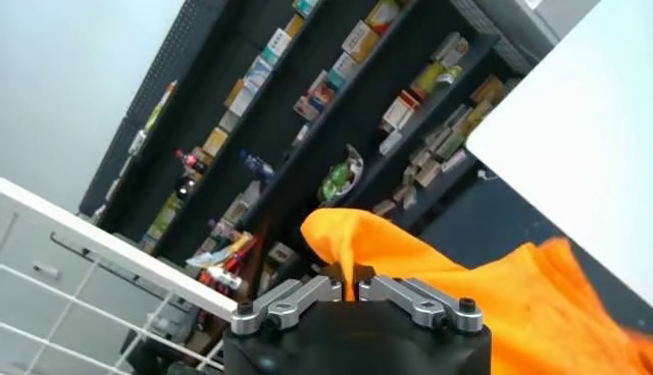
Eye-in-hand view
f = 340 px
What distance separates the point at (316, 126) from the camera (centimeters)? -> 161.4 centimeters
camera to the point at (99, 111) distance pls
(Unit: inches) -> 67.9 inches
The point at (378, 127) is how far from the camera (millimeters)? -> 1851 millimeters
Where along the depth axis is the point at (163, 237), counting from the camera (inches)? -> 75.8 inches
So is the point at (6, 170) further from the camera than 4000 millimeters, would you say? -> no
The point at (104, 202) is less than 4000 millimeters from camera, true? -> yes
